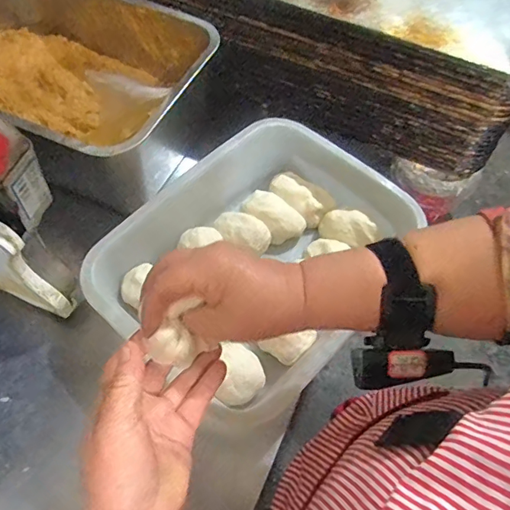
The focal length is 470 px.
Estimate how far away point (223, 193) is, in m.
0.518
